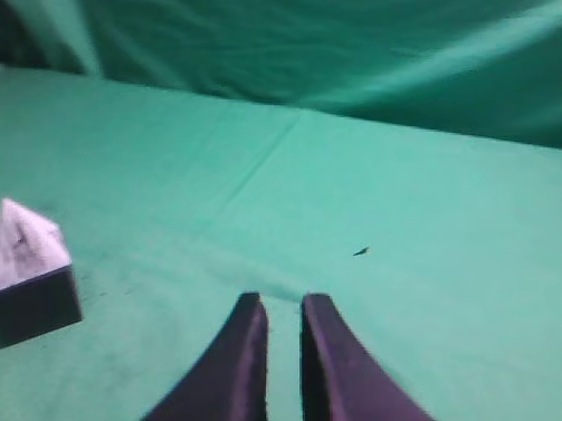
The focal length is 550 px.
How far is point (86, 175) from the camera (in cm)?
67.4
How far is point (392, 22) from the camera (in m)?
0.70
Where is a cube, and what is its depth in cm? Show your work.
Pixel: (34, 306)
Opposite edges: (13, 200), (40, 334)
Size in pixels = sqrt((40 - 13)^2 + (334 - 200)^2) = 137 px
Actual size: about 11.3 cm
Distance from the camera = focal length * actual size / size in pixels = 550 * 11.3 / 137 = 45.4 cm
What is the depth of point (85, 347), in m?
0.44
